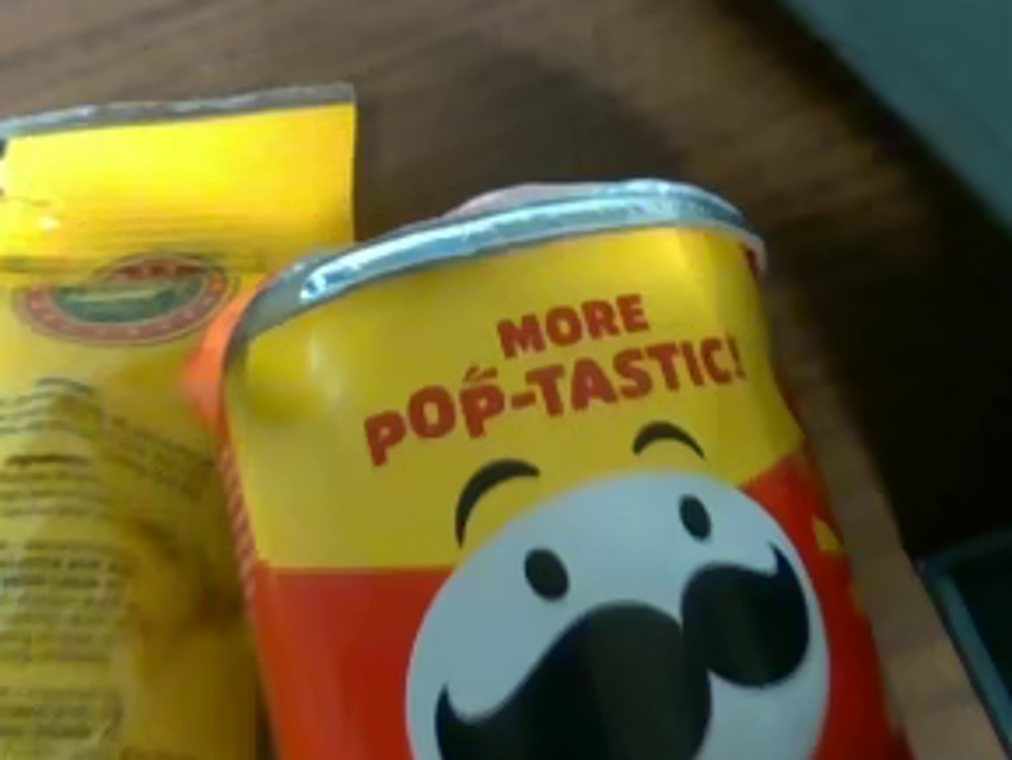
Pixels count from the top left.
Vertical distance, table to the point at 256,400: 60 millimetres
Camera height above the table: 167 millimetres
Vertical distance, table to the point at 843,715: 61 millimetres
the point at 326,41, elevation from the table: 0 millimetres
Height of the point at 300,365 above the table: 63 millimetres
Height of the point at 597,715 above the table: 66 millimetres
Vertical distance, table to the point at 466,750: 65 millimetres
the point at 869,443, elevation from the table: 0 millimetres
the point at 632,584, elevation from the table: 65 millimetres
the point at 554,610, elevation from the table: 65 millimetres
